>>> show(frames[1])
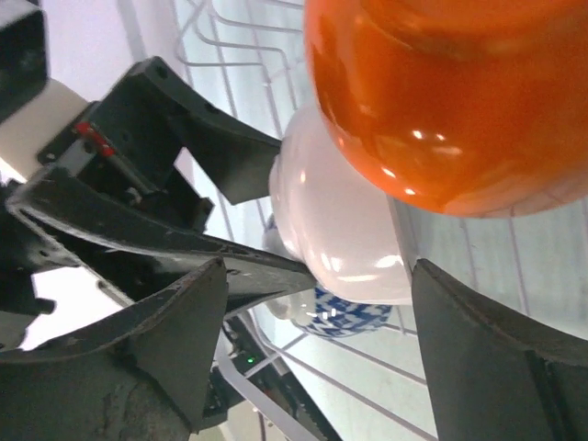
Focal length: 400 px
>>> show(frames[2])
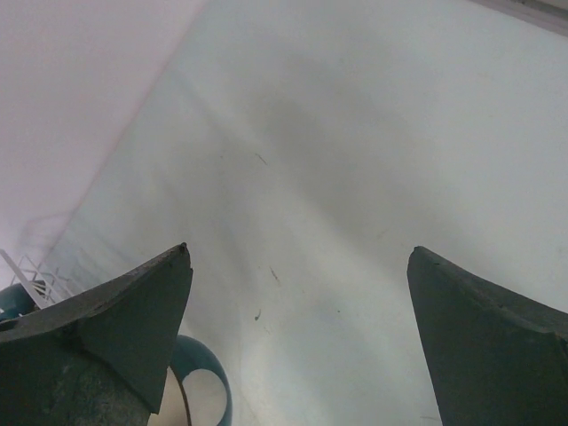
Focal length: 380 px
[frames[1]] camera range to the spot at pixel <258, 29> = 35.5 cm
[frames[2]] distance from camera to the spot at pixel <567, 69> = 27.3 cm
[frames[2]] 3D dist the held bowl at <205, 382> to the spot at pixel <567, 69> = 35.1 cm
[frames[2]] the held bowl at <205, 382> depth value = 27.3 cm
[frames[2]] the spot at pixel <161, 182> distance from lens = 57.4 cm
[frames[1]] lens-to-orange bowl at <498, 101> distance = 9.1 cm
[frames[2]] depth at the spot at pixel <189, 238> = 50.3 cm
